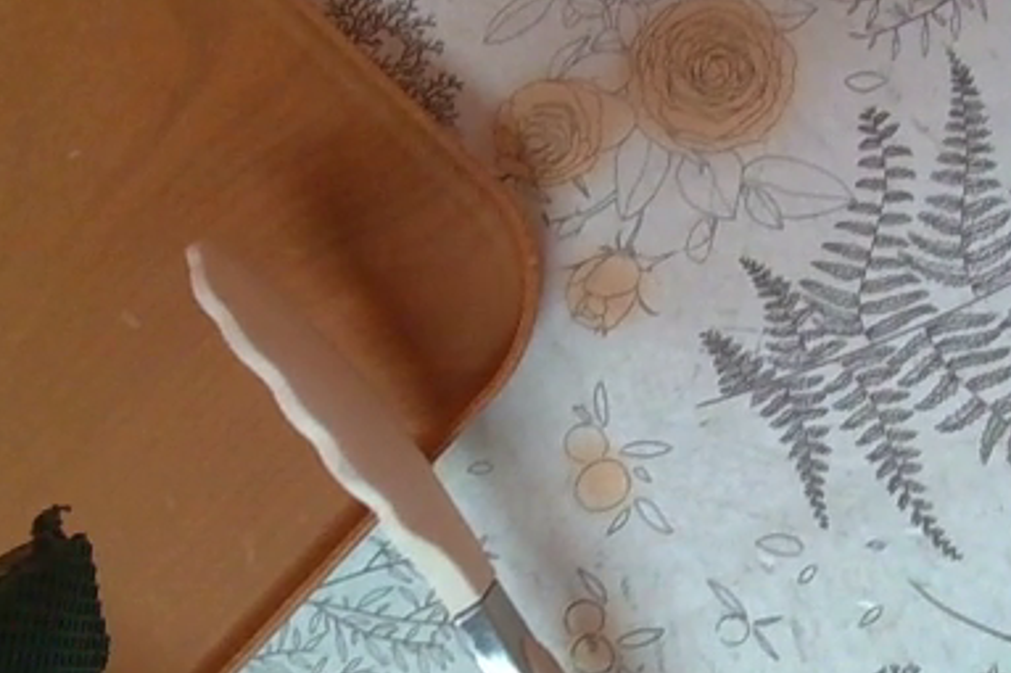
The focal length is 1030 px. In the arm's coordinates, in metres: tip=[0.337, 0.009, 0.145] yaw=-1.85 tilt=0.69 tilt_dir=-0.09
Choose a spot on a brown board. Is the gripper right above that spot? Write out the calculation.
Brown board: pixel (17, 77)
Spot straight below the gripper: (673, 506)
Error right in the image: about -0.166 m
Error up in the image: about 0.107 m
Image right, in the arm's axes = (cos(yaw), sin(yaw)) = (cos(-1.85), sin(-1.85)) = (-0.276, -0.961)
Image up, in the arm's axes = (-sin(yaw), cos(yaw)) = (0.961, -0.276)
Move = error right * image right + error up * image up = -0.166 * (-0.276, -0.961) + 0.107 * (0.961, -0.276) = (0.149, 0.130) m
Target = tip + move = (0.337, 0.009) + (0.149, 0.130) = (0.486, 0.139) m
Length of the move = sqrt(0.149^2 + 0.130^2) = 0.198 m
Lined up (within 0.02 m)? 0.198 >= 0.02, so no
